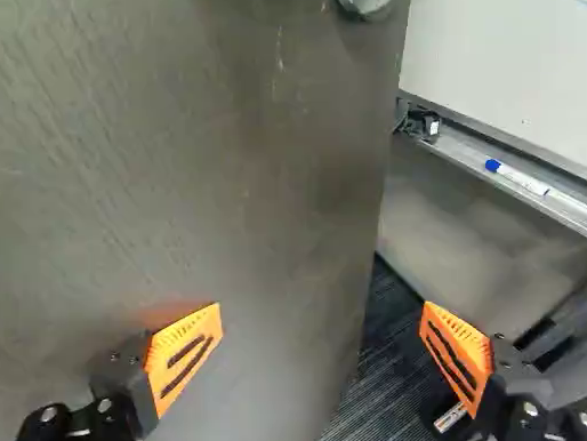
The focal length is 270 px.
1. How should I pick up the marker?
Grip it gently around the middle of its barrel and lift it clear of the ledge.
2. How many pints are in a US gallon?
There are 8 US pints in a US gallon.
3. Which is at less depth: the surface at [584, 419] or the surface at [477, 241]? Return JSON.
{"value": "surface at [584, 419]"}
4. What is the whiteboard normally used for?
It is used for writing or drawing things that can be wiped off later.
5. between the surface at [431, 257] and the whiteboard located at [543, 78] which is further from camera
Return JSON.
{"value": "surface at [431, 257]"}
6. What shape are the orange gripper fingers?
Roughly triangular, like wedges
